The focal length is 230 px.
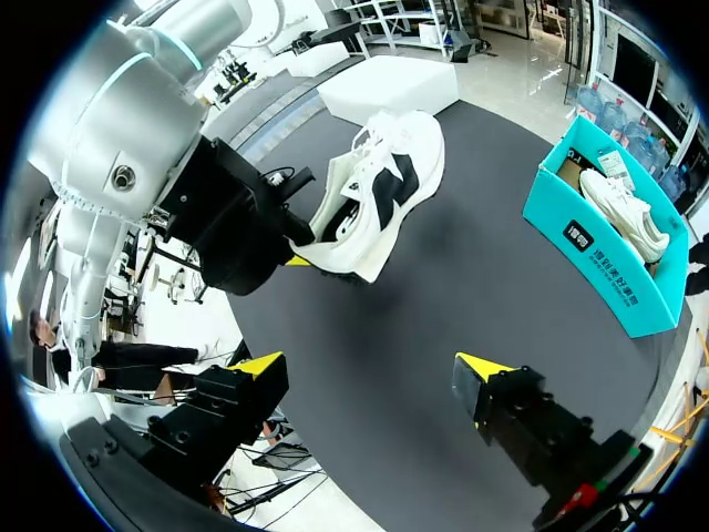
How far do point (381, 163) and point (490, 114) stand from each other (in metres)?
0.57

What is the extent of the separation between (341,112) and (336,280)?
599mm

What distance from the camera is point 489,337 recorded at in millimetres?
366

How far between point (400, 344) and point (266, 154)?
887 millimetres

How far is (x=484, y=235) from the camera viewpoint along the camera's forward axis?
42.8cm

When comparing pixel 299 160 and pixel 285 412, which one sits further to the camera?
pixel 299 160

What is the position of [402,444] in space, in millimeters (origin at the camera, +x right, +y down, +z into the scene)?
(59, 322, 345)

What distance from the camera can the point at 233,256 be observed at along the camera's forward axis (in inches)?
5.02

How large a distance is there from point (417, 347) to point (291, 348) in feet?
0.91

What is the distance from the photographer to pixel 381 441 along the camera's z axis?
0.36m

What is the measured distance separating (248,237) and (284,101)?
4.590 feet

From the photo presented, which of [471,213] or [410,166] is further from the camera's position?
[471,213]

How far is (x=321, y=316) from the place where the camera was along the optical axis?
1.592 ft

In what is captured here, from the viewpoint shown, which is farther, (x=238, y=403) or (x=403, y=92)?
(x=403, y=92)

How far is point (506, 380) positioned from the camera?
0.07 metres

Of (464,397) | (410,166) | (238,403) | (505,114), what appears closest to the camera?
(238,403)

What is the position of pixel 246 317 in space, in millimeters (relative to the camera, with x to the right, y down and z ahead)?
(-336, 121, 556)

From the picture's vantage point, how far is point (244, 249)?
0.409ft

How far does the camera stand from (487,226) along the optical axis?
16.95 inches

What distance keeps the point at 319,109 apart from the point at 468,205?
2.602 ft

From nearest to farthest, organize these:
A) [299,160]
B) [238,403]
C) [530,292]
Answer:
1. [238,403]
2. [530,292]
3. [299,160]

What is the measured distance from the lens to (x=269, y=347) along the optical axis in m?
0.50

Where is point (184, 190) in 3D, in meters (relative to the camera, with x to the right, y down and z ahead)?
(-0.119, -0.053, 0.106)
